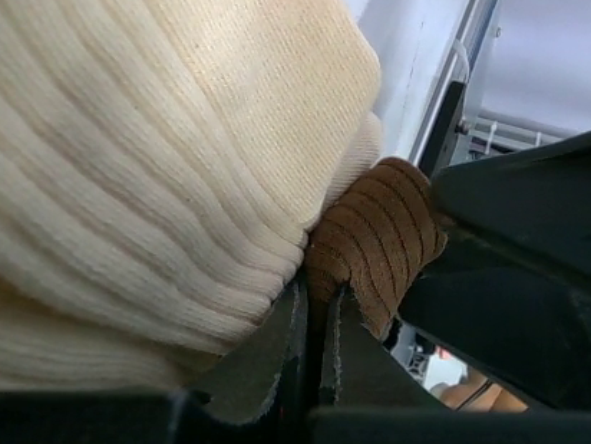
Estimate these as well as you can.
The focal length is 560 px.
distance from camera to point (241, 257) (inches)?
5 inches
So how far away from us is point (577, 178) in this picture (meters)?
0.13 meters
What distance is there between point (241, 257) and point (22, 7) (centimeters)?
7 centimeters
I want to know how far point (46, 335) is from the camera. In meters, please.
0.08 meters
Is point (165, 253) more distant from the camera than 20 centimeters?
no
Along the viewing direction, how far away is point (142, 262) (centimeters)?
9 centimeters
